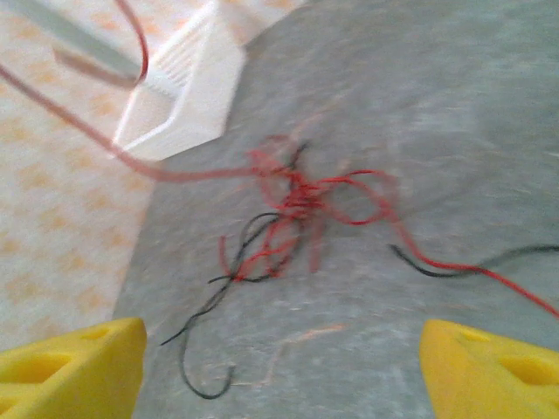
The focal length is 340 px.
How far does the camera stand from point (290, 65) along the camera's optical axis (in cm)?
53.5

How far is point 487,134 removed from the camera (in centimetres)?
27.3

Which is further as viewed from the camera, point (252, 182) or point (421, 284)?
point (252, 182)

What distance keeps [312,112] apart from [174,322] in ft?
1.21

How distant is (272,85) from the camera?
0.55 m

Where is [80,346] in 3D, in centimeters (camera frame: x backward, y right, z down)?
(-7.2, -4.3, 3.0)

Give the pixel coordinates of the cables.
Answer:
[297, 196]

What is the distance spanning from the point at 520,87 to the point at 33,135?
2.703ft

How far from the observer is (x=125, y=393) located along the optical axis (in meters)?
0.08

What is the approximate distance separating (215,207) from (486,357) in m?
0.50

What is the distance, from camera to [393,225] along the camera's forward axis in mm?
306

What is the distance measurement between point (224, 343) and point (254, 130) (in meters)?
0.32

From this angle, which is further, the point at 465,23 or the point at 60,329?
the point at 60,329

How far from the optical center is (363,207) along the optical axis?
0.34m

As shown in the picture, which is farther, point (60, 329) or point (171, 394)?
point (60, 329)

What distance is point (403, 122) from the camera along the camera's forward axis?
13.31 inches

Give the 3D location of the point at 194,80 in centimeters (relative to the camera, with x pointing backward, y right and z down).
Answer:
(-53.9, -14.1, -20.0)

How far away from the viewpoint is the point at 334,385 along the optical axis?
291 mm
